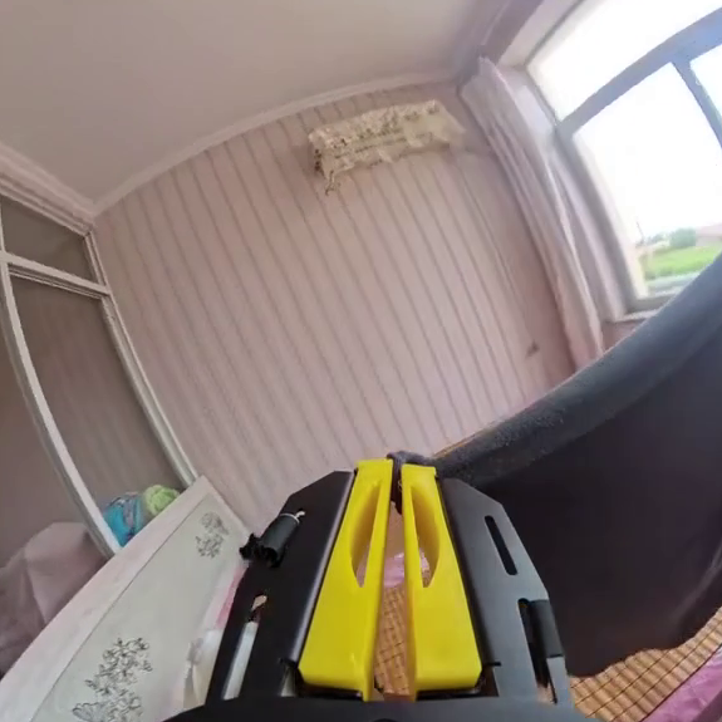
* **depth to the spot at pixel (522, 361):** 250 cm
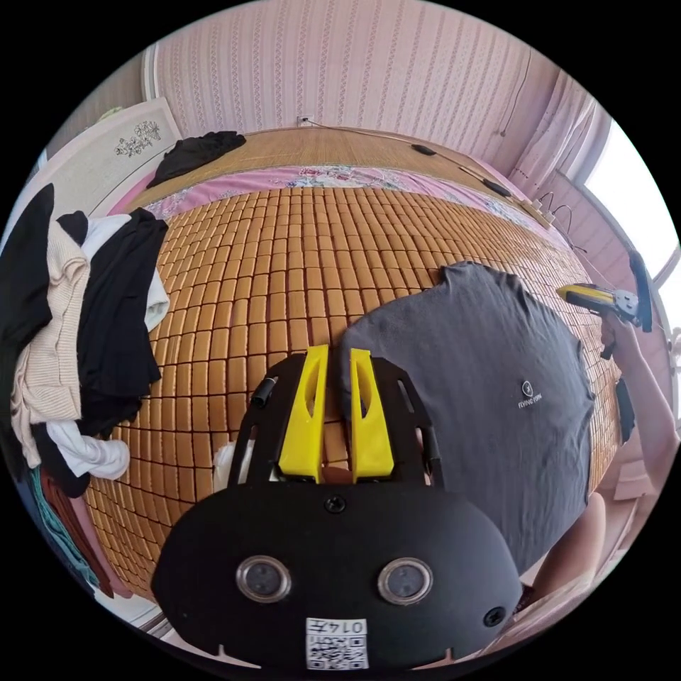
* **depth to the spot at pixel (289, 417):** 8 cm
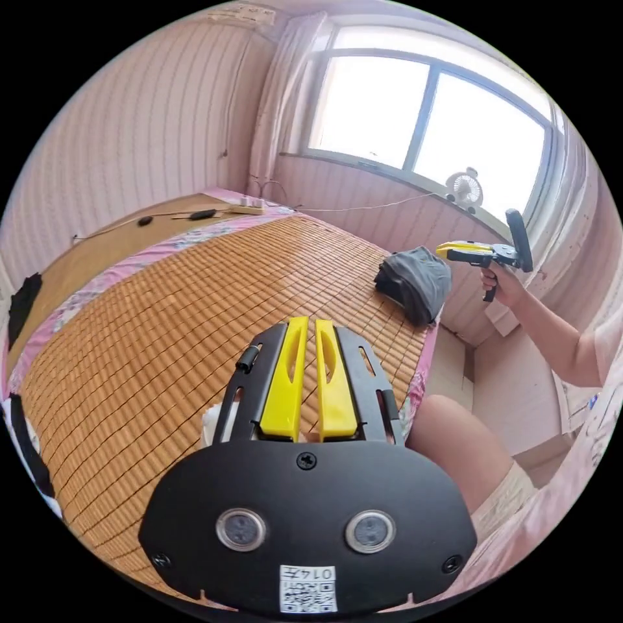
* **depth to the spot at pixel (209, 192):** 128 cm
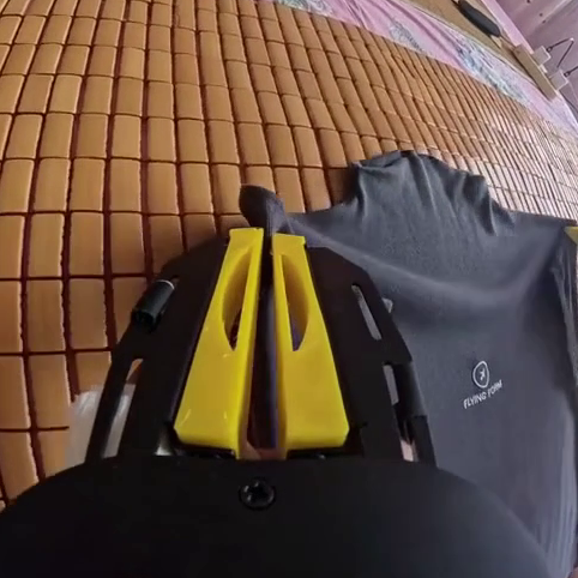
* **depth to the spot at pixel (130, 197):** 20 cm
